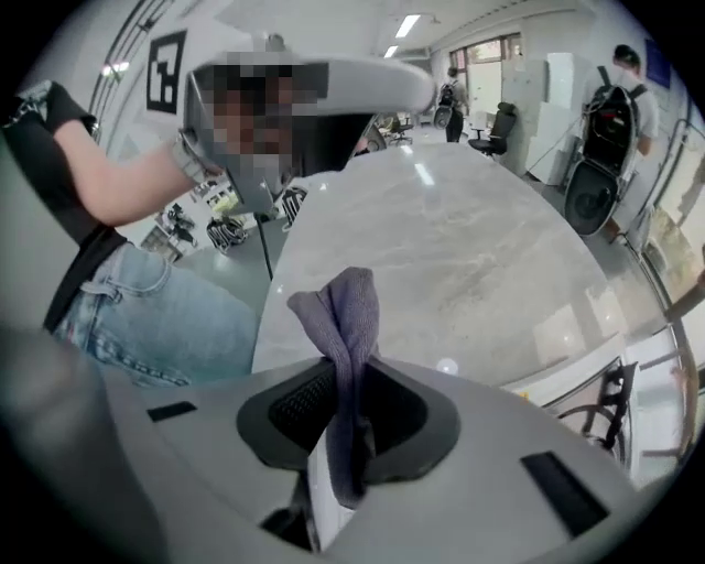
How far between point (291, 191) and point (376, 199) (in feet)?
5.121

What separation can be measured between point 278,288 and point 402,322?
0.804 ft

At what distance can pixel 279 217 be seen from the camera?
2.325 metres

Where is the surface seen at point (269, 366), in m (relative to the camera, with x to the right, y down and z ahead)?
(-0.133, 0.141, 0.231)

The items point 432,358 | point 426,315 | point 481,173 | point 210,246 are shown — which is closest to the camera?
point 432,358

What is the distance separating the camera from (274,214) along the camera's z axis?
7.968 ft

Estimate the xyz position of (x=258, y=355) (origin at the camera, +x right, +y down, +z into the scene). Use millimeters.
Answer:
(-161, 132, 247)

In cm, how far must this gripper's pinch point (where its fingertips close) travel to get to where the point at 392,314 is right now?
13.7

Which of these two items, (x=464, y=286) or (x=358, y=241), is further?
(x=358, y=241)

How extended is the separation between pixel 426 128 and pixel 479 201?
5.729 meters

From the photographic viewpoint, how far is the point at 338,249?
1.092ft

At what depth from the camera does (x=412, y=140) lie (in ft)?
10.750

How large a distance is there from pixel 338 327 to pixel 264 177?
0.131m

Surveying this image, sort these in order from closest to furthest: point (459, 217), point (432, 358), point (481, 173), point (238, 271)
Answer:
point (432, 358) → point (459, 217) → point (481, 173) → point (238, 271)

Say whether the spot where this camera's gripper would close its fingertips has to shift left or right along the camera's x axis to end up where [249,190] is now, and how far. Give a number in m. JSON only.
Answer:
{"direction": "left", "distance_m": 0.082}

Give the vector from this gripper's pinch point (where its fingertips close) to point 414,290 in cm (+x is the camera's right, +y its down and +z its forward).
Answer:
(9.9, -3.4, 13.3)

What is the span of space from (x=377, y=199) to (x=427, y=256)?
0.716 ft

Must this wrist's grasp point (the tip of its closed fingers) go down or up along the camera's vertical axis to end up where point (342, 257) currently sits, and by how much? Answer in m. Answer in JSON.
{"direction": "up", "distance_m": 0.092}

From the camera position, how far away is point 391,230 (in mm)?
322

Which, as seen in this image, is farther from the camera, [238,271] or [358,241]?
[238,271]

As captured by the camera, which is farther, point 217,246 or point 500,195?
point 217,246

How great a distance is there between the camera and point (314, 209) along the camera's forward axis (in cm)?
45.8

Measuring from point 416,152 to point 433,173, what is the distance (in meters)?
0.215

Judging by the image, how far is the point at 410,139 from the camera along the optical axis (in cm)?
334.8

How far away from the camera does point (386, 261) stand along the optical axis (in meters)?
0.283

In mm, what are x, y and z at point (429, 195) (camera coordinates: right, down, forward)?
(183, -197, 358)

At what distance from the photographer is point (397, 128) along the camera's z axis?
11.218 feet
